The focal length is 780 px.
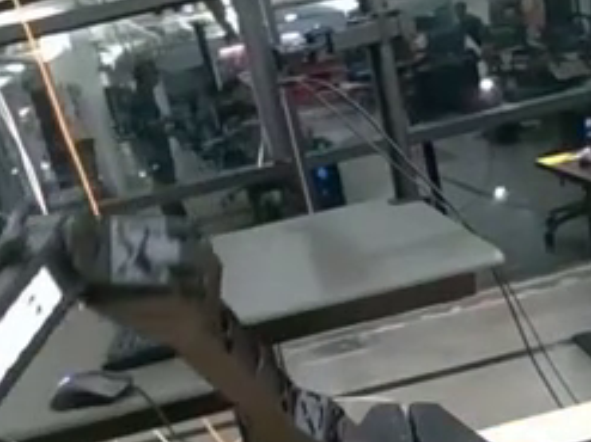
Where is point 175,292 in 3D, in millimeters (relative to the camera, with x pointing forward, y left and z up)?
(468, 71, -43)

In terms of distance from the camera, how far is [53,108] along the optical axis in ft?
12.18

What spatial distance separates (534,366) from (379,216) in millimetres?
1729

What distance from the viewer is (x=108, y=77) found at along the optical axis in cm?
373.8

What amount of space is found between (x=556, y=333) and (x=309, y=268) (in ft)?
7.40

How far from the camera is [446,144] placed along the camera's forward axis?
374.4 cm

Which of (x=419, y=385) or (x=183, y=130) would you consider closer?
(x=419, y=385)

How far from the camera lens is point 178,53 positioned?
3732 millimetres

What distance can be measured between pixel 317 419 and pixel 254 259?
738 millimetres

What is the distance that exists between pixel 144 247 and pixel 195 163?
3.37m

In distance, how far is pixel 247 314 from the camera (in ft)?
3.51

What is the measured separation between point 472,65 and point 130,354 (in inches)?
114.91

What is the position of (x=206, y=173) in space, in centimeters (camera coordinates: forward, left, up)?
(379.5, 41.6, 22.2)

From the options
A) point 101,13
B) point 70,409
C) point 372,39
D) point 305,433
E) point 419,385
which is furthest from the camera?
point 101,13

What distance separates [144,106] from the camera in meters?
3.76

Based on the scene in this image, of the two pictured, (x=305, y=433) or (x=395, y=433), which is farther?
(x=305, y=433)

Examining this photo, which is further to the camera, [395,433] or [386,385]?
[386,385]

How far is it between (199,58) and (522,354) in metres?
1.99

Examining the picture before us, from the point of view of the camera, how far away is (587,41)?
3.72 metres

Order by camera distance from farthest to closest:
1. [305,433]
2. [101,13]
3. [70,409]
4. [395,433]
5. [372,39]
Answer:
1. [101,13]
2. [372,39]
3. [70,409]
4. [305,433]
5. [395,433]

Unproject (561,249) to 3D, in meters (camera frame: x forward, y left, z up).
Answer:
(3.828, -1.333, -0.143)

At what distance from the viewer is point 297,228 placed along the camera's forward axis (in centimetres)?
155.0

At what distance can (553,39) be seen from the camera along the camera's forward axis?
3.72 metres
